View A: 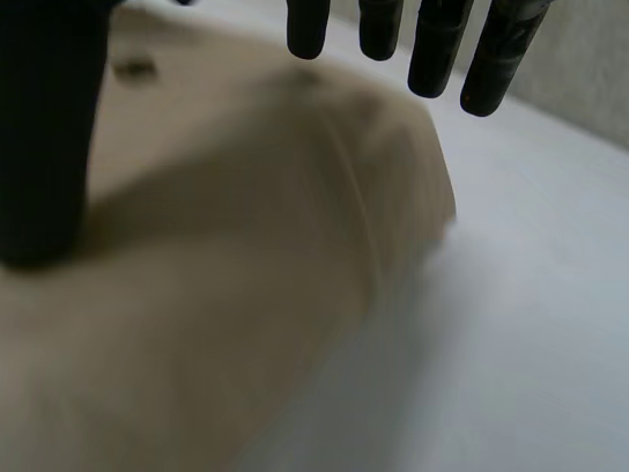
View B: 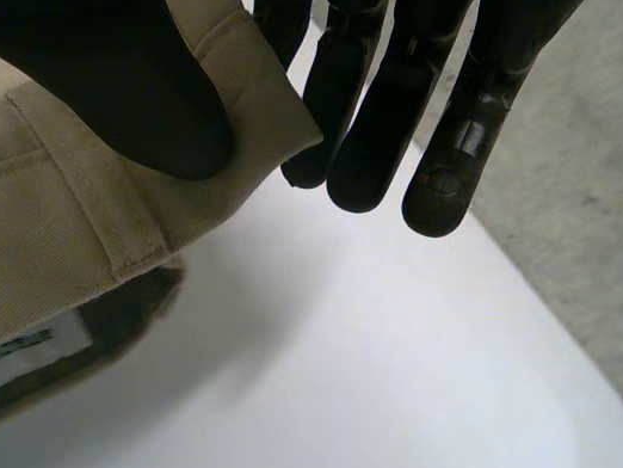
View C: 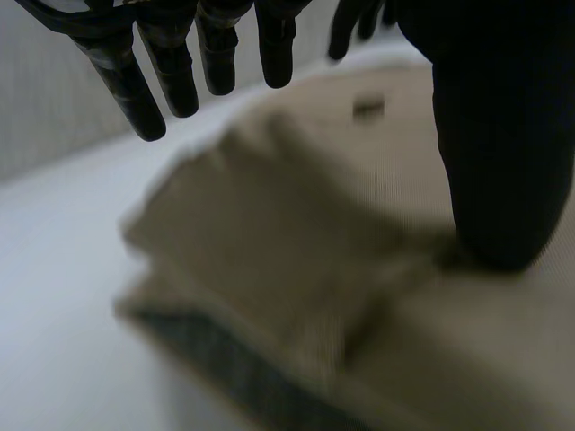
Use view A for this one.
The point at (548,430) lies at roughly 26.7 cm from the camera.
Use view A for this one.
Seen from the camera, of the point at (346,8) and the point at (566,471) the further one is the point at (346,8).
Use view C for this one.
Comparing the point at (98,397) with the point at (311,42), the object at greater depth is the point at (311,42).
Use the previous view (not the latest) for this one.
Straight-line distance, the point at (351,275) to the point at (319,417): 11.9 cm.
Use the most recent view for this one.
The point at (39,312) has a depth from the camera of 32.8 cm.
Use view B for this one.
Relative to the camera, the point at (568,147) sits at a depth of 50.3 cm.
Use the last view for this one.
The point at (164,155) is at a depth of 52.9 cm.
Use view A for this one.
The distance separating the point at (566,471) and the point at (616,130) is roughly 43.3 cm.
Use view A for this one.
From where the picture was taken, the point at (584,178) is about 47.9 cm away.
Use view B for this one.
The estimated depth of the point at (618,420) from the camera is 53.4 cm.
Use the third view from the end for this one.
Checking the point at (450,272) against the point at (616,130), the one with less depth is the point at (450,272).
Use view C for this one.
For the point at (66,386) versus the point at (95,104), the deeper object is the point at (95,104).
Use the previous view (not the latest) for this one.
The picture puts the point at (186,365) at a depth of 26.4 cm.
